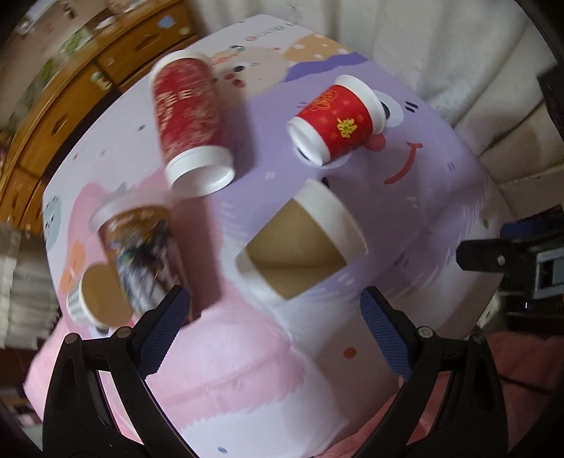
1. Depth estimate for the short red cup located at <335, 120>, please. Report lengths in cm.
approximately 22.2 centimeters
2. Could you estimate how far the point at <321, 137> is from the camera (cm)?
approximately 22.9 centimeters
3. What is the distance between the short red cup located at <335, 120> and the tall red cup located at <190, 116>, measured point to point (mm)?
approximately 170 millimeters
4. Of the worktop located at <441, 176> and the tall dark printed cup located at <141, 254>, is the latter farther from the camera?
no
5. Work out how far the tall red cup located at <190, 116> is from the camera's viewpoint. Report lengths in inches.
approximately 8.8 inches
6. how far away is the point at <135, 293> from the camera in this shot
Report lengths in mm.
approximately 182 millimeters
